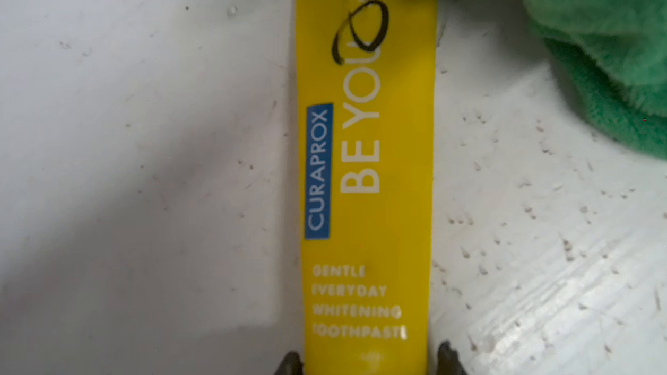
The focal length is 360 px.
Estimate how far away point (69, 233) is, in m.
0.107
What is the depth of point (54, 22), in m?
0.115
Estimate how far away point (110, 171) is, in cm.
10.9
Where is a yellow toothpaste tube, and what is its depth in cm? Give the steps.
Position in the image: (364, 2)
Endpoints: (302, 214), (430, 214)
Span in pixels = 430 - 302 = 128 px
Physical span ≈ 3.2 cm
Depth = focal length * physical span / span in pixels = 360 * 3.2 / 128 = 9.0 cm
